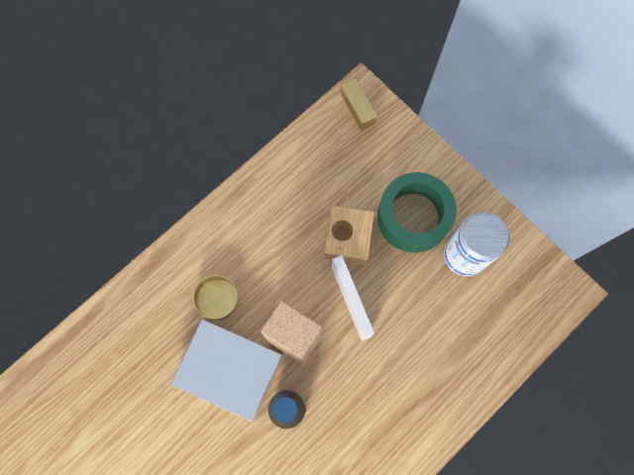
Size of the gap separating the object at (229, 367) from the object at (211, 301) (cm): 0.6
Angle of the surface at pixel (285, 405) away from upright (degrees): 90
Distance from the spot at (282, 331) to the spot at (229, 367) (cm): 12.7
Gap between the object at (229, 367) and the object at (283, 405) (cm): 1.3
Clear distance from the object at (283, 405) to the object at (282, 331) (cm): 4.0
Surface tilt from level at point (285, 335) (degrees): 0
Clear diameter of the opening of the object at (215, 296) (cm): 6.1
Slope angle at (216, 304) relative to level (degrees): 0
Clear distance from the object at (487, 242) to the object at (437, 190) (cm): 0.8
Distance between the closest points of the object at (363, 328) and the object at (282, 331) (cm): 5.4
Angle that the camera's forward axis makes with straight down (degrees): 14
